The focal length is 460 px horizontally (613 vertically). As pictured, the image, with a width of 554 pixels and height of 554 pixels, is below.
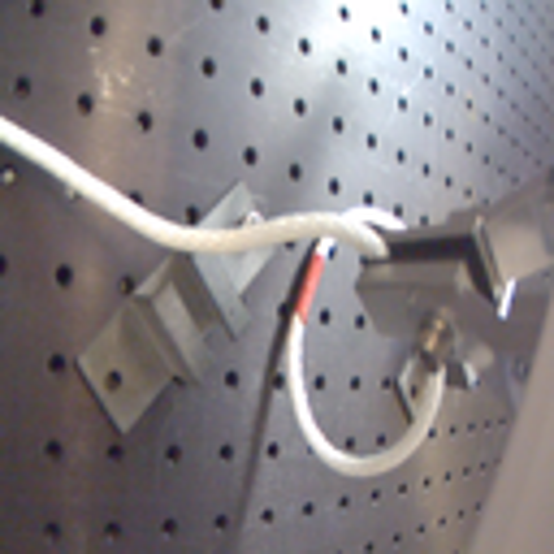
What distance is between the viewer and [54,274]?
0.482 ft

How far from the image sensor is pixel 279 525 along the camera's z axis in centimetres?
20.4

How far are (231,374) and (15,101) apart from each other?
4.78 inches

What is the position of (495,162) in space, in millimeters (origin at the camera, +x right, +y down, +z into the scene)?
(163, -68, 316)

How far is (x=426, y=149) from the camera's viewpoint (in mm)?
263

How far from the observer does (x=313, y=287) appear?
204mm

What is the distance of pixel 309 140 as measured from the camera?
211mm

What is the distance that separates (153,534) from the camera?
168 mm

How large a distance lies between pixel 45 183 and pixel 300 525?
0.535 feet

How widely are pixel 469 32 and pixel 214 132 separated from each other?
22.2 centimetres

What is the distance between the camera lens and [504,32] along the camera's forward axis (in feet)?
1.09

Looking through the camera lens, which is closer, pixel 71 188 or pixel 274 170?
pixel 71 188

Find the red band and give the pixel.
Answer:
(309, 283)

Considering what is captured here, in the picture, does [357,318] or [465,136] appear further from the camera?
[465,136]

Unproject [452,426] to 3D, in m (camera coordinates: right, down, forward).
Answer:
(0.115, 0.074, 0.287)

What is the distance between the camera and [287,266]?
20.5 centimetres

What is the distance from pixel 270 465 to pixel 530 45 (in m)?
0.37

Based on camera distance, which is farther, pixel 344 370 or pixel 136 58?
pixel 344 370
